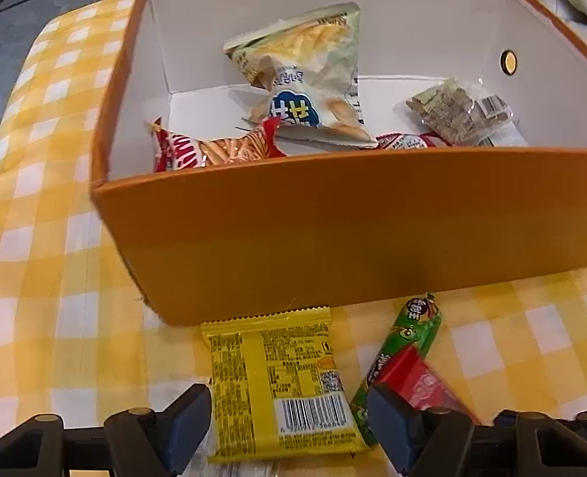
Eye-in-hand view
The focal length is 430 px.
The estimated depth of the yellow packet at 280,383 from the camera is eighteen centimetres.
The orange box at 378,228 and the green stick at 406,338 differ in depth, and the closer of them is the orange box.
Out of the pale chip bag at 303,68 and the red bar at 419,383, closest to the camera is the red bar.
The range from the camera to point 261,262 is eighteen centimetres.
Weighing point 319,415 against point 11,171 for camera distance, the nearer is point 319,415.
The range from the camera to point 45,271 is twenty-four centimetres.
Relative to the camera, point 471,304 sits at a depth of twenty-four centimetres.
Measured from the camera, point 528,253 is twenty-two centimetres away.
